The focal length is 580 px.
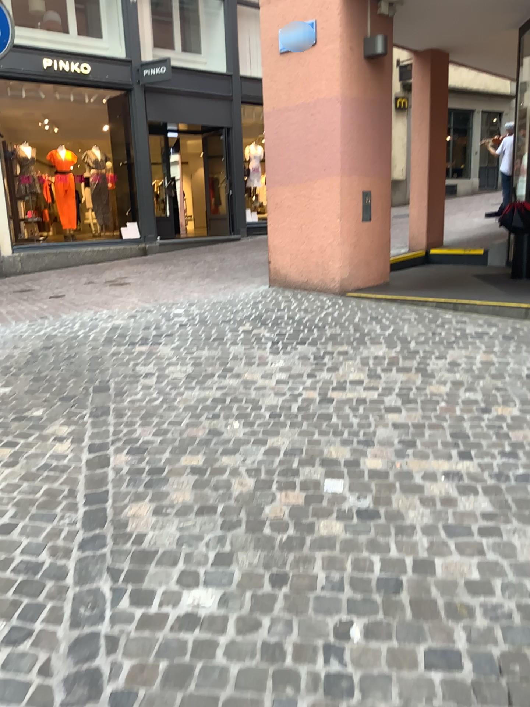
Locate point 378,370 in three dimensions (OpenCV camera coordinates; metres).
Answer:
(0.75, 0.16, 3.85)

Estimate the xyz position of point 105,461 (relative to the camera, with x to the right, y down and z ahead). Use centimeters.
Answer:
(-79, 57, 290)

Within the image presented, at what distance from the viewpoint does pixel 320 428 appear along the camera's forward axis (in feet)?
10.2

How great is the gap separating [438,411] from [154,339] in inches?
95.1

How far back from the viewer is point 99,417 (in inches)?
133

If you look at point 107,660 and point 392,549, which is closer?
point 107,660

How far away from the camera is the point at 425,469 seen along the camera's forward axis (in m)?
2.66

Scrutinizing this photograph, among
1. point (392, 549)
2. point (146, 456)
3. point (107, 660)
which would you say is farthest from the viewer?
point (146, 456)

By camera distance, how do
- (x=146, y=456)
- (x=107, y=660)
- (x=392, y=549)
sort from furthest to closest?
(x=146, y=456)
(x=392, y=549)
(x=107, y=660)

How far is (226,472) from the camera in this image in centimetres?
275

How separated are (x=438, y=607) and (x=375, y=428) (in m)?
1.27

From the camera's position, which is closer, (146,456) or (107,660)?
(107,660)

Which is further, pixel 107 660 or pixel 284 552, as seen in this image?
pixel 284 552

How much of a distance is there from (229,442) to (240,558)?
0.90 m

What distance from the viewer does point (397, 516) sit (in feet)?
7.70

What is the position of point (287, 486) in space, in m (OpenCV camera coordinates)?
(0.10, 0.63, 2.61)

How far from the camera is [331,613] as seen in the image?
6.20ft

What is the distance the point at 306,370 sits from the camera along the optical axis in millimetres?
3908

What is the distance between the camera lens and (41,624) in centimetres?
192

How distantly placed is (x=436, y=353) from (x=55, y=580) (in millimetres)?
2889

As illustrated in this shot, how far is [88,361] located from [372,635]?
10.1 feet

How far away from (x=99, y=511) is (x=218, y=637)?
92 cm

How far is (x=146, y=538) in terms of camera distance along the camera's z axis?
2326mm
